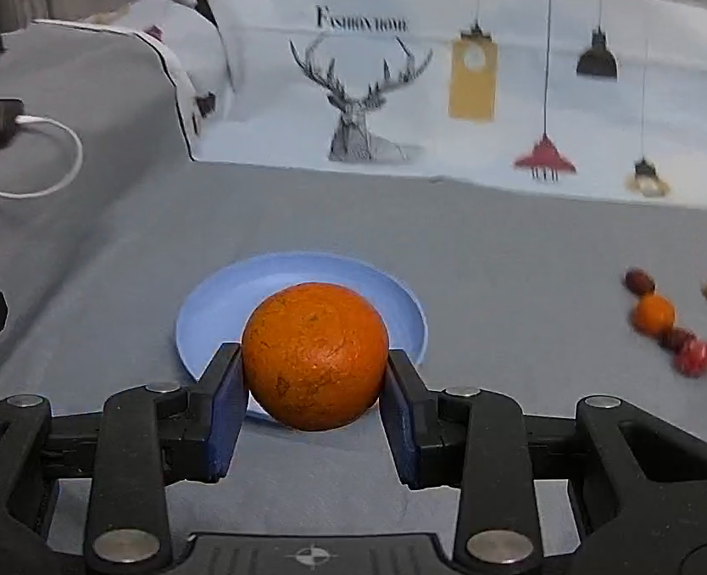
The distance from the camera to the orange located at (313, 354) is 130 millimetres.
Relative to the camera, pixel (436, 439) sits at a depth of 101 millimetres.
The segment joining the orange located at (313, 354) and pixel (364, 225) has a length of 558 millimetres.
Out of pixel (62, 146) and pixel (364, 225), the one further from the camera is pixel (364, 225).
Looking at pixel (176, 133) and pixel (275, 524), the camera sits closer to pixel (275, 524).
The camera sees pixel (431, 561) at a depth of 60 millimetres.
The 3D distance between pixel (436, 439) and pixel (431, 561) comes to 42 millimetres.
